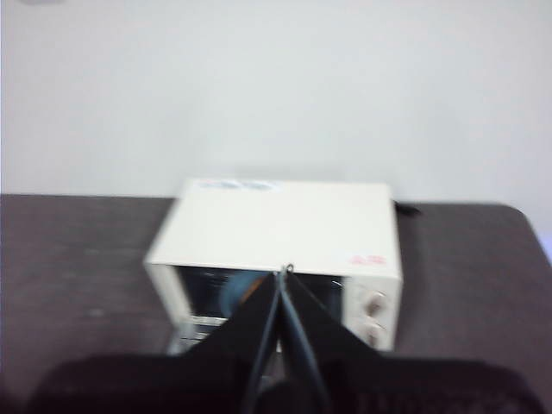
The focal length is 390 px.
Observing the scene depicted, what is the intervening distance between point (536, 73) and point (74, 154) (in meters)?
0.984

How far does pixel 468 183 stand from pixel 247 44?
0.570m

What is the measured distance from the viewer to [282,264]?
0.538 m

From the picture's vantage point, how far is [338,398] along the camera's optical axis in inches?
2.39

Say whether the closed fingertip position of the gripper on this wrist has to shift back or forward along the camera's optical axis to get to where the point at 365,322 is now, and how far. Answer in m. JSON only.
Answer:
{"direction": "forward", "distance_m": 0.448}

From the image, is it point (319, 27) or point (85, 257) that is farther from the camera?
point (85, 257)

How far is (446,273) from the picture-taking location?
0.769 meters

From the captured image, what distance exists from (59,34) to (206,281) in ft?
1.818

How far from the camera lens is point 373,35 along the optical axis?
0.683m

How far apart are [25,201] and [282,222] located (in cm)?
77.8

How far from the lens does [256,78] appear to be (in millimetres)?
757

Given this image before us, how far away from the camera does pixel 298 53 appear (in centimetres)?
71.7

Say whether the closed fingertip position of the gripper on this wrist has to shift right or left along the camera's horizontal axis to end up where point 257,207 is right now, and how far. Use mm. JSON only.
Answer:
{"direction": "left", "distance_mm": 41}

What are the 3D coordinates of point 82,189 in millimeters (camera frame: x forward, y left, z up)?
(998, 512, 42)

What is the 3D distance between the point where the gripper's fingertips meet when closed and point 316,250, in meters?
0.424

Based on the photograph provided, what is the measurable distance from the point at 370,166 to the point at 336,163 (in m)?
0.075

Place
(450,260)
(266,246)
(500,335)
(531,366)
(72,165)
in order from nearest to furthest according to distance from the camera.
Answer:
(266,246)
(531,366)
(500,335)
(450,260)
(72,165)

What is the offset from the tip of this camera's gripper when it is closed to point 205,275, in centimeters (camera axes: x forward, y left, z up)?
(47.1, 12.0, -8.3)

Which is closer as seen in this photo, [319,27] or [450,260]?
[319,27]

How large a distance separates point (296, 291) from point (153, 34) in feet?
2.416

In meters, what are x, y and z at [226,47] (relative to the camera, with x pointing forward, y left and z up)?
(0.722, 0.104, 0.292)

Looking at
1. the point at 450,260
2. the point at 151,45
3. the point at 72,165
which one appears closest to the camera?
the point at 151,45

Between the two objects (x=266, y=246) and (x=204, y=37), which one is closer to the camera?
(x=266, y=246)

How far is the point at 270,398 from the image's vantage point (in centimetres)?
23.6

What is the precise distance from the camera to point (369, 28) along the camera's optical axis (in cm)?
67.6

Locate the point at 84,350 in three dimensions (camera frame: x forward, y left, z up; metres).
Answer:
(0.677, 0.343, -0.251)

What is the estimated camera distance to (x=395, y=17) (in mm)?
660
